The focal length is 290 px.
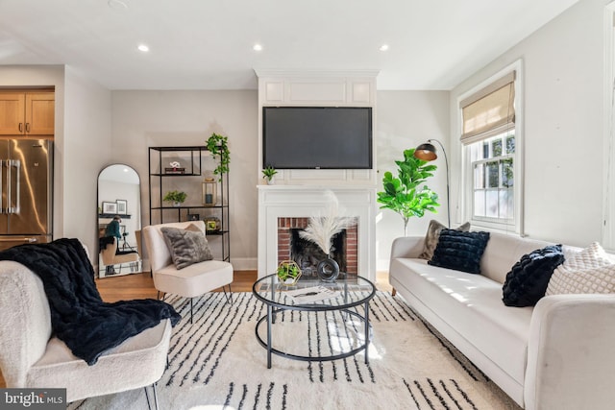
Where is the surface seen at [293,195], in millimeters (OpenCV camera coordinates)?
(-172, -119, 3615)

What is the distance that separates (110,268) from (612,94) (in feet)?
17.8

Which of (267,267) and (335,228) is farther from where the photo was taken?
(267,267)

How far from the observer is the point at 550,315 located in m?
1.22

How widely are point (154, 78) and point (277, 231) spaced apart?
8.50 feet

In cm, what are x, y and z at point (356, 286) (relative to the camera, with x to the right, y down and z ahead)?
(38, 65, 232)

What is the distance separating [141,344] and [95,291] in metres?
0.55

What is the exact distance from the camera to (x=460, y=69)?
361cm

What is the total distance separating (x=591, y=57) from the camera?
7.23 ft

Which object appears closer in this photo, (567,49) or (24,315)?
(24,315)

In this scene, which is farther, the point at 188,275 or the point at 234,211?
the point at 234,211

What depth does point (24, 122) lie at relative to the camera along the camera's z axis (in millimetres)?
3549

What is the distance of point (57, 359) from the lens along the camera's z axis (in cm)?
124

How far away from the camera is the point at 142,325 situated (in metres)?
1.46

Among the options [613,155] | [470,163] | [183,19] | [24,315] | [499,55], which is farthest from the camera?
[470,163]

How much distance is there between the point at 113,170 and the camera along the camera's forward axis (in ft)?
13.4

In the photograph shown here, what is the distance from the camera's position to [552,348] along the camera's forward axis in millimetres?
1213

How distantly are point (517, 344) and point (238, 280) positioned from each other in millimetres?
3044

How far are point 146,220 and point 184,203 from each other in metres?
0.59

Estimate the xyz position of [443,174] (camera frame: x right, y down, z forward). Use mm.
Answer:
(1988, -450, 4270)

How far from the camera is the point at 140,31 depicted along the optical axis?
2.75 meters

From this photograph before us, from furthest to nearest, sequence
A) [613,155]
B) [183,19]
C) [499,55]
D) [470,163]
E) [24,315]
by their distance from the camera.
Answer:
[470,163] > [499,55] > [183,19] > [613,155] > [24,315]

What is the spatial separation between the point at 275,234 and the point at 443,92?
126 inches
